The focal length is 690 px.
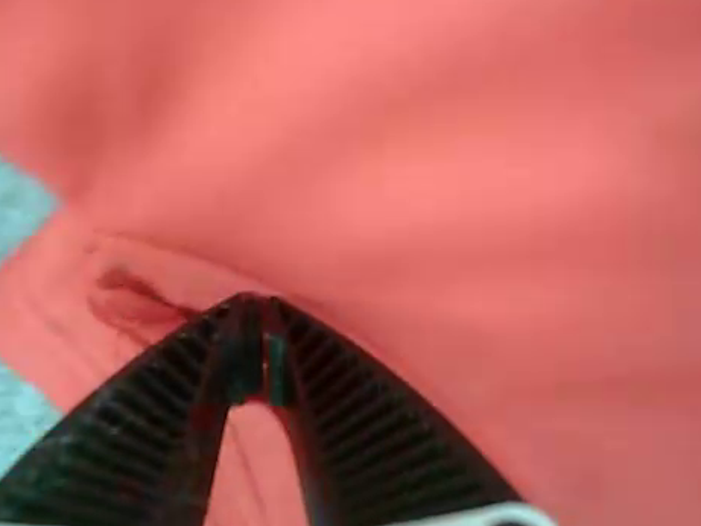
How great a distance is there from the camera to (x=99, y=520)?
8.1 cm

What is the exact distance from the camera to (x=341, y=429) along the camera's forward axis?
0.098m

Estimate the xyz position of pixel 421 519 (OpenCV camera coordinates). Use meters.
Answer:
(0.008, 0.030, 0.084)

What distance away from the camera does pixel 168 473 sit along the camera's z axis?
0.089 metres

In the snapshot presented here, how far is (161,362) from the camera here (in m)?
0.107

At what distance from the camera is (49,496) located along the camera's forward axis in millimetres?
84

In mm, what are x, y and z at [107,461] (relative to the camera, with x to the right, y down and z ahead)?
(-32, 26, 89)

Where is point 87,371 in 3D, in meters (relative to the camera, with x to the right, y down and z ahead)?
(-0.055, 0.023, 0.142)

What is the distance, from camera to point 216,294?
0.136 m

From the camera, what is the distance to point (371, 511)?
85 mm

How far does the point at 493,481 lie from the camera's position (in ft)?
0.297

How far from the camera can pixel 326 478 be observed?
0.091m
